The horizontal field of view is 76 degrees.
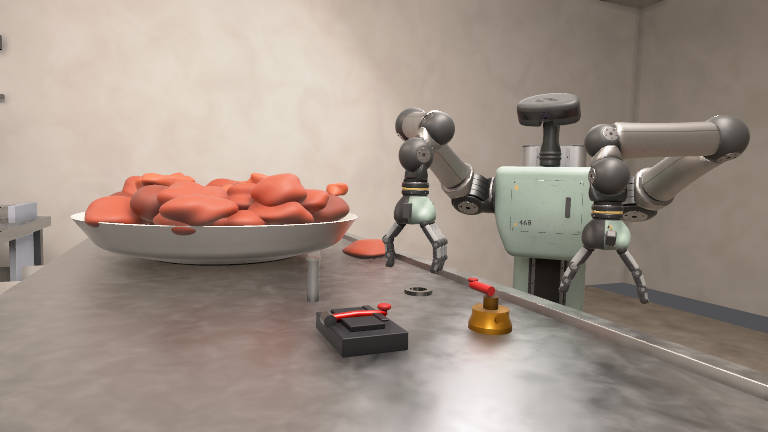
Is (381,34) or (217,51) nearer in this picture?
(217,51)

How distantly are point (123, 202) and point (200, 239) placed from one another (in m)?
0.30

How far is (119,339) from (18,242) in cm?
244.5

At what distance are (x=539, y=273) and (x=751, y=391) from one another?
99.7cm

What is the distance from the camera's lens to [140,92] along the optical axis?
3716 millimetres

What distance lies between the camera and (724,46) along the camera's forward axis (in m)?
4.68

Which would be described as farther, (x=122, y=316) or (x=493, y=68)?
(x=493, y=68)

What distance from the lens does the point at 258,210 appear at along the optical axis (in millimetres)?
1386

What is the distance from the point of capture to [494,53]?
191.55 inches

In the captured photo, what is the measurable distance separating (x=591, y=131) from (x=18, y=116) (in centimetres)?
388.0

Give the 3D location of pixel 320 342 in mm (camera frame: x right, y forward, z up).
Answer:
(-105, 813, -209)

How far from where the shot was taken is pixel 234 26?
3934 mm

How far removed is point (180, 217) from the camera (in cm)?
125.2

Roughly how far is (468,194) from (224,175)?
2.93 m

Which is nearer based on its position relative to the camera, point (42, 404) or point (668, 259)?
point (42, 404)

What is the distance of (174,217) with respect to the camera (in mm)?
1255

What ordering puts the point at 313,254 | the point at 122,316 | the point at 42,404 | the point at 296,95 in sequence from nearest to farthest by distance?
the point at 42,404, the point at 122,316, the point at 313,254, the point at 296,95

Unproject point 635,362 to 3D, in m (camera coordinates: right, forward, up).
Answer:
(0.385, 0.754, -0.224)

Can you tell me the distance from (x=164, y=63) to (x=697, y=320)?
4821 millimetres

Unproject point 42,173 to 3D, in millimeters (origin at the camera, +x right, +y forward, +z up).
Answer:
(-2442, 3519, 304)

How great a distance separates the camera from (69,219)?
3.60 m

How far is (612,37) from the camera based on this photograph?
5.42 metres

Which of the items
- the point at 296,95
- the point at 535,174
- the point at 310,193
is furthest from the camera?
the point at 296,95
